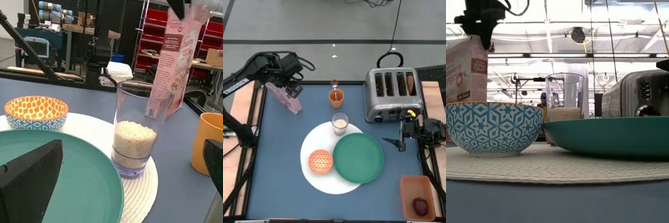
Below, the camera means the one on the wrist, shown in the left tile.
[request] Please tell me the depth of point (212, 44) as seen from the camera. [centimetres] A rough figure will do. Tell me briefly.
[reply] From the viewpoint of this photo, point (212, 44) is 417 centimetres away.
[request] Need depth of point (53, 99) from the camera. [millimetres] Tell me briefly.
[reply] The distance between the lens and point (53, 99) is 430 millimetres.
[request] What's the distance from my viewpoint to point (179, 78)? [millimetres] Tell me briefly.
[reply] Measured from the camera, point (179, 78) is 566 millimetres away.
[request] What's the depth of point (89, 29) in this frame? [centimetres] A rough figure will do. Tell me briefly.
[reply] Along the camera's viewing axis, point (89, 29) is 264 centimetres out.
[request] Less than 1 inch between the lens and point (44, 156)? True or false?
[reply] false
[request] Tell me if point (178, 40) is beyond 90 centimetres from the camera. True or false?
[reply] false
